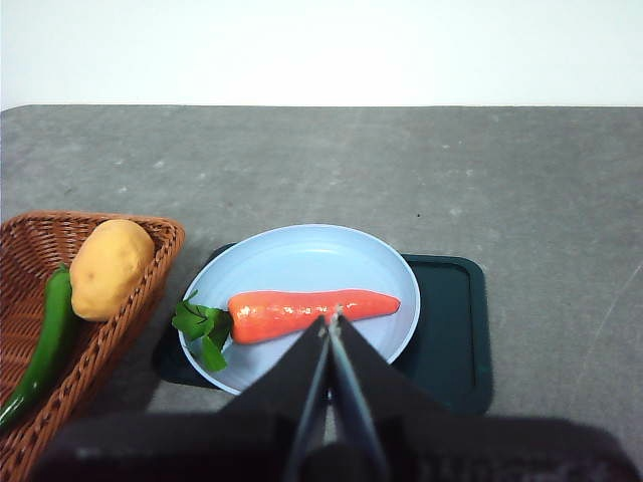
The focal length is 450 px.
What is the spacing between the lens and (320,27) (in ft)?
2.220

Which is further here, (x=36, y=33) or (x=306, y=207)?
(x=36, y=33)

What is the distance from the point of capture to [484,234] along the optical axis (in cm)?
46.5

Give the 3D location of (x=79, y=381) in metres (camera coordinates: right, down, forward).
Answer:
(-0.160, 0.091, 0.291)

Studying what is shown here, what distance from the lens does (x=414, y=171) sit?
57.2 cm

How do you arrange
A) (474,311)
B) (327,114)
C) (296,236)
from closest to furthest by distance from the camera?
(474,311) → (296,236) → (327,114)

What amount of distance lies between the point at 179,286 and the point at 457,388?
273 millimetres

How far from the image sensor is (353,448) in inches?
3.61

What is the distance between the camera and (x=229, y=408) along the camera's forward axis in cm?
8.1

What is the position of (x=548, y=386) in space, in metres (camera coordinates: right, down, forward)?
(0.158, 0.106, 0.329)

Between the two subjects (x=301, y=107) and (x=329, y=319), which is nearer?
(x=329, y=319)

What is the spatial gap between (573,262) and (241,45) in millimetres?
572

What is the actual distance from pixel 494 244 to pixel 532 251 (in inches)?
1.38

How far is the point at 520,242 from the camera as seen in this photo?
0.450m

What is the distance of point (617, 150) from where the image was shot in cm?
56.7

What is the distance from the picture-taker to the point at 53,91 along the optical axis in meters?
0.846

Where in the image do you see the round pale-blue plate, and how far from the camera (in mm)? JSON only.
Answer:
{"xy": [292, 252], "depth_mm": 443}

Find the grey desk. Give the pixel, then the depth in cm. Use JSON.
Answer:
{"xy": [522, 171], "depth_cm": 54.9}

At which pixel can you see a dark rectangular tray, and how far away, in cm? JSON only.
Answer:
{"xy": [452, 332], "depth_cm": 36.7}

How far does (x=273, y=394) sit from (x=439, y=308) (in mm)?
322
